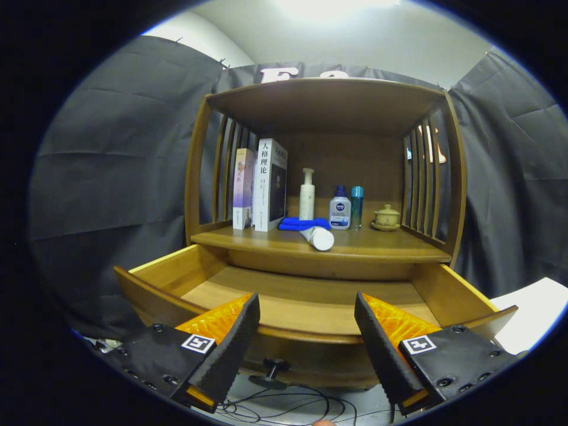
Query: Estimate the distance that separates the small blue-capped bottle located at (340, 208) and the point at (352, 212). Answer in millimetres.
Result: Estimated: 44 mm.
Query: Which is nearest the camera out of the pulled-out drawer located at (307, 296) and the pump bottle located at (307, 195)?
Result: It's the pulled-out drawer.
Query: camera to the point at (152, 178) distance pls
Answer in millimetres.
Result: I'd estimate 774 mm.
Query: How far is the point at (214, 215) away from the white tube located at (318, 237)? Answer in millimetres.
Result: Roughly 302 mm in a straight line.
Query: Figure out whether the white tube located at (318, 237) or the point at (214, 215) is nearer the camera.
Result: The white tube located at (318, 237), by the look of it.
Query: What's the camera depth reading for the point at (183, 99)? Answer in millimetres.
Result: The depth is 844 mm.
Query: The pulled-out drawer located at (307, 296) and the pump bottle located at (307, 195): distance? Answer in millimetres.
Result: Somewhere around 322 mm.
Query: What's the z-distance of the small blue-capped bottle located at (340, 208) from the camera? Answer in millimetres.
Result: I'd say 518 mm.
